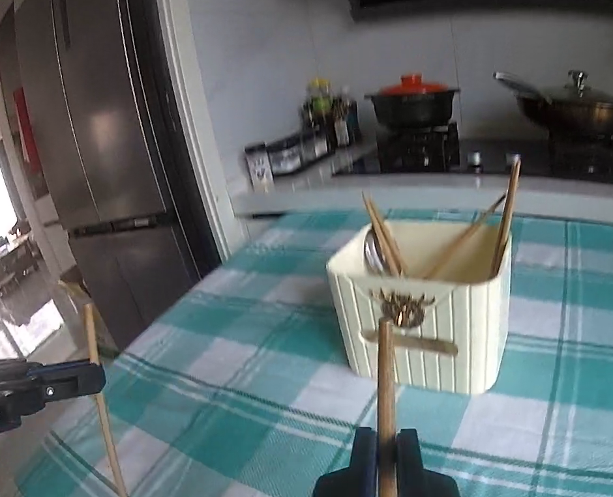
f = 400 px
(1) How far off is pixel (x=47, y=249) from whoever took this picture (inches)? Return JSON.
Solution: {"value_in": 97}
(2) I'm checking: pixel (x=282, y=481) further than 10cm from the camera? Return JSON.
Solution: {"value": true}
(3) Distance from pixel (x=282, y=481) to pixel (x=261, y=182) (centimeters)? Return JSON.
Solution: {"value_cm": 82}
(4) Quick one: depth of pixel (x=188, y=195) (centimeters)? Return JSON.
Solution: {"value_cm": 100}
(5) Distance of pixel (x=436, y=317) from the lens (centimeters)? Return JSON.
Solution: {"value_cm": 32}
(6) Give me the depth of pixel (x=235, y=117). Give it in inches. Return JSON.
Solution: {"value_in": 40}
